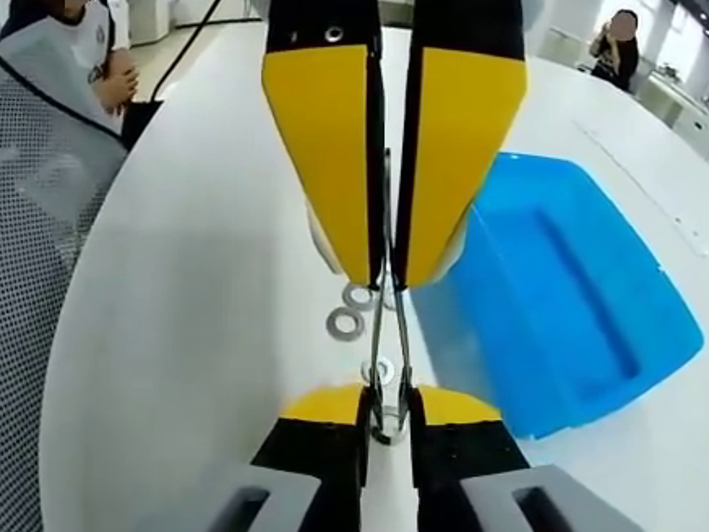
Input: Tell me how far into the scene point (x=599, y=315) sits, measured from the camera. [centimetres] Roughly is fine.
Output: 18 cm.
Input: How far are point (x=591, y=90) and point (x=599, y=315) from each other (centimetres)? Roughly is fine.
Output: 76 cm.
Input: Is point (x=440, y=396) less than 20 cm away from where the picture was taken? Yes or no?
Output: Yes.
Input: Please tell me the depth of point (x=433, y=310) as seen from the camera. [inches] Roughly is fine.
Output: 7 in.
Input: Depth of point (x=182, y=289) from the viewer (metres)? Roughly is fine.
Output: 0.17 m.
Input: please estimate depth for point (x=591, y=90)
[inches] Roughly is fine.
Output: 24 in.
